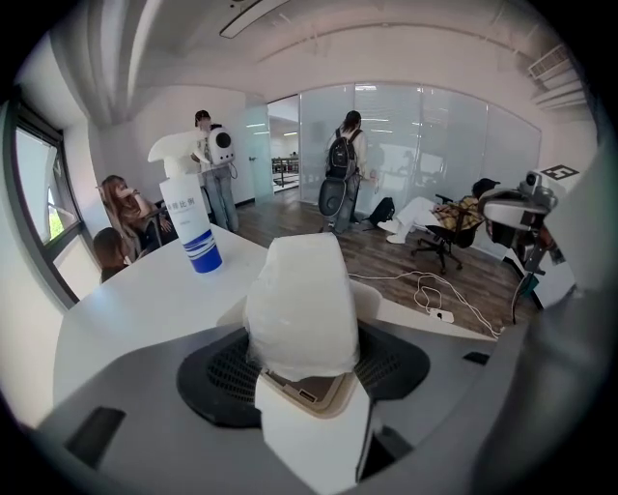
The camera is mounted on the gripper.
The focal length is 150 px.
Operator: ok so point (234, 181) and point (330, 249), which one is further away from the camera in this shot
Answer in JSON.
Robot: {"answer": "point (234, 181)"}
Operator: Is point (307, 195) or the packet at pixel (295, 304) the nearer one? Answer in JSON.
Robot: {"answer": "packet at pixel (295, 304)"}
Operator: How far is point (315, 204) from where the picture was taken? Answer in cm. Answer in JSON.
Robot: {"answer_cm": 311.8}
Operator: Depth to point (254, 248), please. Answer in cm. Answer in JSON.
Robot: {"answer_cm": 32.3}
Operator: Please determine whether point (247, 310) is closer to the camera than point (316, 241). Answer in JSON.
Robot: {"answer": true}
